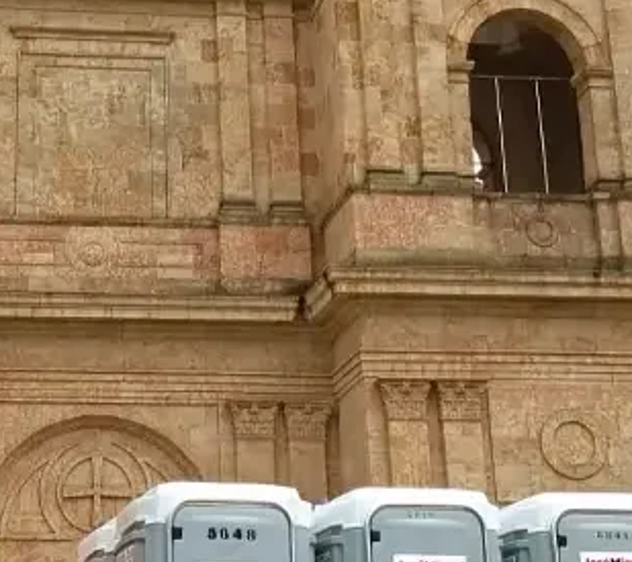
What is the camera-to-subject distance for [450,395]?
2157cm

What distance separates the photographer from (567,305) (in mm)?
22230

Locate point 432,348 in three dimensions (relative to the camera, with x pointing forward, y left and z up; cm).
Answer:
(2167, -144, -83)

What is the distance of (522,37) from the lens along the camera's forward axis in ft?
85.1

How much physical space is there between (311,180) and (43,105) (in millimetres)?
3828

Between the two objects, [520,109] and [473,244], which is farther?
[520,109]

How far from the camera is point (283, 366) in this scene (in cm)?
2268

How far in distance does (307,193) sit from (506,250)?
114 inches

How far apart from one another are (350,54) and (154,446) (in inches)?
228

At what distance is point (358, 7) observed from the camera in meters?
23.0

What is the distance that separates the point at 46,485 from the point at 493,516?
1231 centimetres

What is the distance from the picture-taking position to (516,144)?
26.4m

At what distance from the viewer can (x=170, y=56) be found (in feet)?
77.9

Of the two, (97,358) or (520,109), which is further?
(520,109)

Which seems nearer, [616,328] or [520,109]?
[616,328]

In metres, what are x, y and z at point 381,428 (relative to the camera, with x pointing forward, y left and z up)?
(21.24, -0.78, -1.78)

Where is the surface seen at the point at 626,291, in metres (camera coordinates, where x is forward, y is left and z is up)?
(22.14, -3.91, -0.11)

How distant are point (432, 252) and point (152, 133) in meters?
4.24

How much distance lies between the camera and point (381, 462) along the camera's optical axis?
21.1 m

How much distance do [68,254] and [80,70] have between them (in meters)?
2.70

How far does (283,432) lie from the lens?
22541mm
